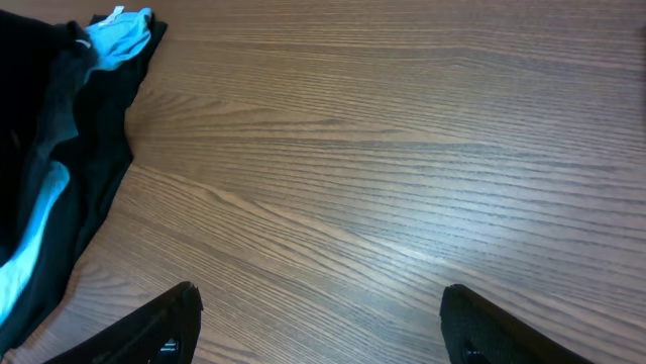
the spot at pixel (213, 228) / the spot at pixel (211, 309) distance (cm): 10.0
the spot at pixel (211, 309) minus the spot at pixel (374, 307) depth (cm): 7.1
camera depth of the spot at pixel (253, 121) (cm): 43.6
